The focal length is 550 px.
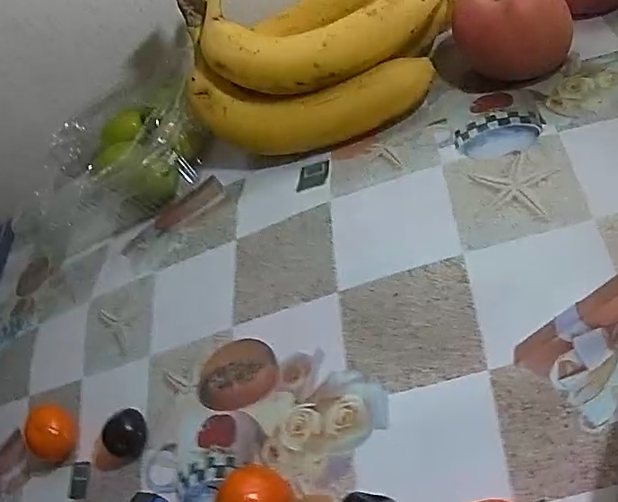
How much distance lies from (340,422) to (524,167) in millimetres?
158

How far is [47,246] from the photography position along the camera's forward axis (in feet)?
1.598

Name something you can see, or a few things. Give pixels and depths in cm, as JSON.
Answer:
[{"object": "checkered white-and-tan tablecloth", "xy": [403, 228], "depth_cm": 28.0}]

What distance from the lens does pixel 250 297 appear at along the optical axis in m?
0.309

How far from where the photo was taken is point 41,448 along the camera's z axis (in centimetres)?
30.6

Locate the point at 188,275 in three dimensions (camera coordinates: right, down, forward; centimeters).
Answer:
(-7.7, 1.4, 34.6)

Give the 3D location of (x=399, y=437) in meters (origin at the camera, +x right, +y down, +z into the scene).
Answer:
(0.038, 0.080, 0.223)

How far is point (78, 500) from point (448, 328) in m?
0.248

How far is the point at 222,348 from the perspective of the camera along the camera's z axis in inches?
11.82

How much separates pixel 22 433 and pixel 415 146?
342 mm

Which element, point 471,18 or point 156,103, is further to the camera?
point 156,103

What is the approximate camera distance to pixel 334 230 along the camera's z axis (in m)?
0.302

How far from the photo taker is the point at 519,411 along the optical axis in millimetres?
203

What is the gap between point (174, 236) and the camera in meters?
0.375

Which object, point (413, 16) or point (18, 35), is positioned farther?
point (18, 35)

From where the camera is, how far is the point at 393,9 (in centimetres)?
30.0

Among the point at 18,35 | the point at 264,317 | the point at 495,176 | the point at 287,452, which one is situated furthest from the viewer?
the point at 18,35

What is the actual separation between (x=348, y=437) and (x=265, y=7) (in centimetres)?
34.4
